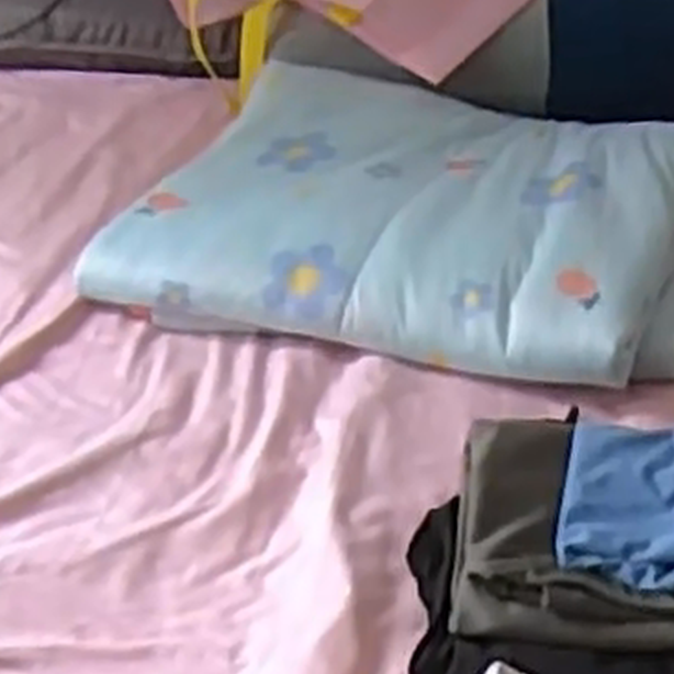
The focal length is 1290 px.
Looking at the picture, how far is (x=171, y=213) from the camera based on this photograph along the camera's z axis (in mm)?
1182

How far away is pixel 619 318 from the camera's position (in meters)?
0.96

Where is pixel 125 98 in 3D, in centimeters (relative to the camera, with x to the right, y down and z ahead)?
(-25.7, -29.2, 157.3)

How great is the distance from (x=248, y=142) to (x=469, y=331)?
1.221 ft

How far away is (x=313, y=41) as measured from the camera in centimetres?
132.6

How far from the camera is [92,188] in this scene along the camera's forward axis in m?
1.39

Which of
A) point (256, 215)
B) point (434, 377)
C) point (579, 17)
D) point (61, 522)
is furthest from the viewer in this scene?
point (579, 17)

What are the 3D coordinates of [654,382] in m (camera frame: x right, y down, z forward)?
(0.250, 0.036, 1.008)

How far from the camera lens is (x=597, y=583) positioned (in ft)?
2.56

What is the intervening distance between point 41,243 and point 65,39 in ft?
1.45

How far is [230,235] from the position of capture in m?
1.14

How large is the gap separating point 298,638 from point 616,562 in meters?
0.20

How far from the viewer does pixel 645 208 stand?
1036 mm

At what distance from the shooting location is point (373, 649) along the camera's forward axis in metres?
0.79

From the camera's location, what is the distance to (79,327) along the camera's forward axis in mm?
1165

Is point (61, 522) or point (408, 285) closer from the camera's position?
point (61, 522)

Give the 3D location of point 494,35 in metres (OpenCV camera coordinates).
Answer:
(0.163, -0.310, 1.303)

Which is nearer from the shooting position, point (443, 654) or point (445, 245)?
point (443, 654)

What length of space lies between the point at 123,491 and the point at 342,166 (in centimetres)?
39.0

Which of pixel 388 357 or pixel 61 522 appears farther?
pixel 388 357

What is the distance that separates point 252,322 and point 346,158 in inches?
7.88

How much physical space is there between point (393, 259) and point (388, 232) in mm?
34

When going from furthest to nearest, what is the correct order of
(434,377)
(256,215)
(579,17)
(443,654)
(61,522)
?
(579,17)
(256,215)
(434,377)
(61,522)
(443,654)
